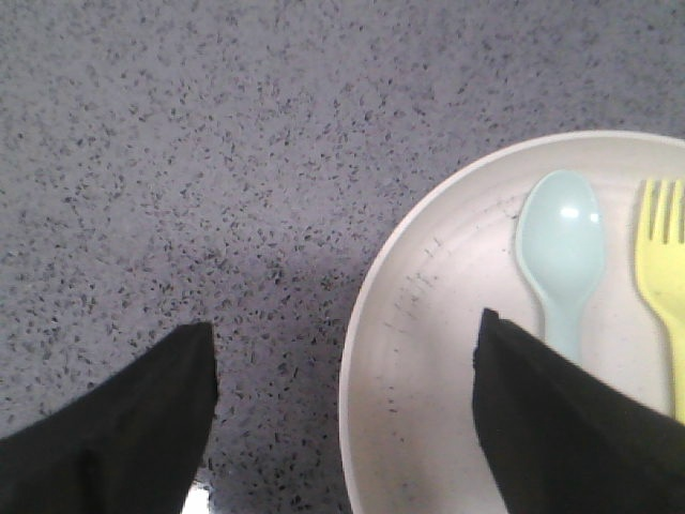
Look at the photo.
(1) what is distance between the point at x=215, y=324 and the point at x=77, y=207
A. 21.0 cm B. 7.9 cm C. 12.9 cm D. 34.3 cm
Solution: B. 7.9 cm
(2) Distance of the point at x=179, y=329 from the lens?
A. 5.0 cm B. 10.6 cm C. 22.8 cm
Solution: B. 10.6 cm
(3) Range to the point at x=84, y=134?
A. 37.5 cm B. 23.3 cm
Solution: B. 23.3 cm
(4) distance camera the point at x=645, y=493
A. 1.1 cm B. 1.9 cm C. 3.5 cm D. 6.2 cm
Solution: D. 6.2 cm
(5) Taking depth into account, what's the distance between the point at x=645, y=493 and the point at x=84, y=134?
A. 23.9 cm B. 68.4 cm C. 14.1 cm D. 40.4 cm
Solution: A. 23.9 cm
(6) Does the camera see the point at x=380, y=395 from a shorter distance than the point at x=1, y=171?
A. No B. Yes
Solution: B. Yes
(7) Is the point at x=215, y=324 in excess of 48 cm from the lens?
A. No B. Yes
Solution: A. No
